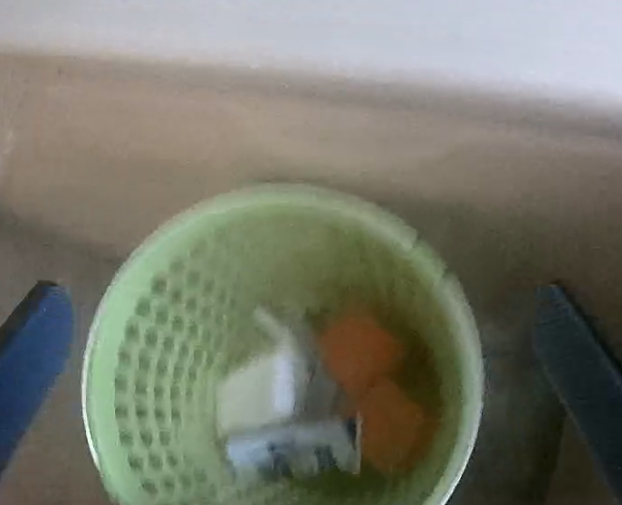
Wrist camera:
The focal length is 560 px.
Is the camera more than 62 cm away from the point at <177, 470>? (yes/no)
No.
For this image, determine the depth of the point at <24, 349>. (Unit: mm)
I'd estimate 96 mm.
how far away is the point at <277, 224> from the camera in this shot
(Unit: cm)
40.7 cm, roughly.
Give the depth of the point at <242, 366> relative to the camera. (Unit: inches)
The depth is 21.7 in.
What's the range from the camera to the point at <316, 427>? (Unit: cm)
The point at <316, 427> sits about 48.5 cm away.
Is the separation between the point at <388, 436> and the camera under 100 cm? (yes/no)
Yes.
